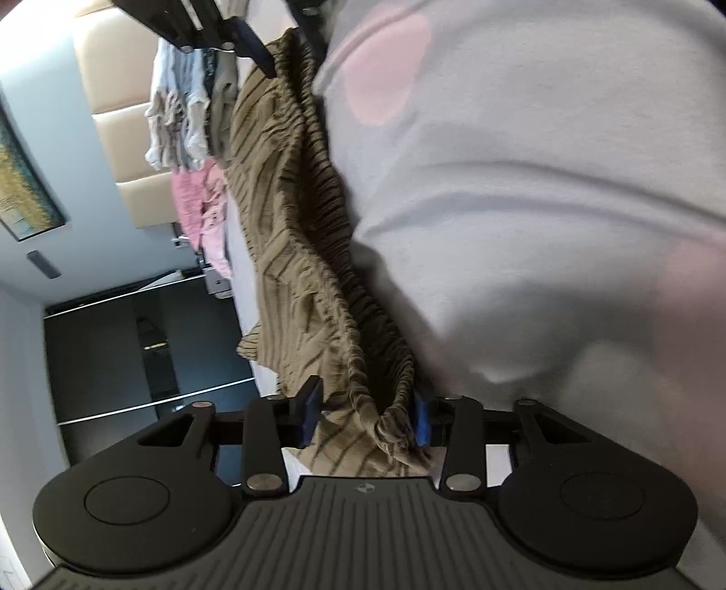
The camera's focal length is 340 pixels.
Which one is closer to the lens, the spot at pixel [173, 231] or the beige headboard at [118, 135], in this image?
beige headboard at [118, 135]
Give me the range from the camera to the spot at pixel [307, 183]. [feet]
0.6
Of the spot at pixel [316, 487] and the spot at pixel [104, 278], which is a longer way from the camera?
spot at pixel [104, 278]
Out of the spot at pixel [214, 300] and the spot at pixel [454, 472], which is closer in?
spot at pixel [454, 472]
